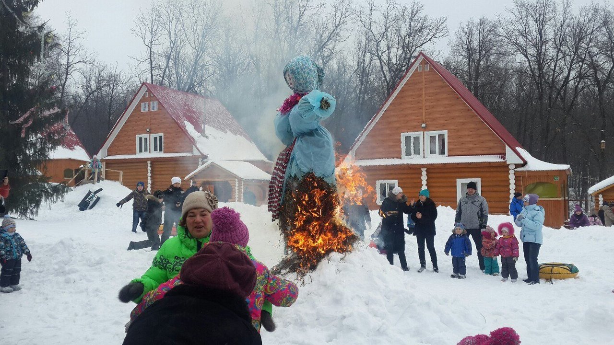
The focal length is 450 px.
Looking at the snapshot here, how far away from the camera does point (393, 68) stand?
107ft

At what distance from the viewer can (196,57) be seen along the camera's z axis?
112 feet

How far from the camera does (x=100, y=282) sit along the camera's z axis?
7.00 metres

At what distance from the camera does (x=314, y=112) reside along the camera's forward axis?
4590mm

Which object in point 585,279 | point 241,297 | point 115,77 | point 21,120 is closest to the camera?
point 241,297

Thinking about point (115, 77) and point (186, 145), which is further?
point (115, 77)

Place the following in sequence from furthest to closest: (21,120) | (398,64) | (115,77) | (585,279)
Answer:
(115,77) > (398,64) > (21,120) > (585,279)

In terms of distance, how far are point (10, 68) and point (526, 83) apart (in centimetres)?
3292

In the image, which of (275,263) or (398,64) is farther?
(398,64)

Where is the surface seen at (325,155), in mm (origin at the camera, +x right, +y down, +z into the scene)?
(202, -181, 4938)

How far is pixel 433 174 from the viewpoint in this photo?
19.2 m

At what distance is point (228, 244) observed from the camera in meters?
1.87

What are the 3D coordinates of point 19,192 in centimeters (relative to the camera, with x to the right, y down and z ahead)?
(-802, 56, 1256)

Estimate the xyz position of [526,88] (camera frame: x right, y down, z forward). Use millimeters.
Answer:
(16762, -6394, 34406)

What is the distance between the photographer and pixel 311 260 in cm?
504

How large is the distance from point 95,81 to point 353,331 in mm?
43231

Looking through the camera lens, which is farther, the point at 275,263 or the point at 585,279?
the point at 585,279

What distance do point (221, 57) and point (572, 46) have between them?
75.7ft

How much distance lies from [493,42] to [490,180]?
60.9 ft

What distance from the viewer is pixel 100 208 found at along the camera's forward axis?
19250 millimetres

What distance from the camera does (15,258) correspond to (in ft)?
23.0

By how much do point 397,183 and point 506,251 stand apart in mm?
11630

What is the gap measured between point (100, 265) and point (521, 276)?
7577mm
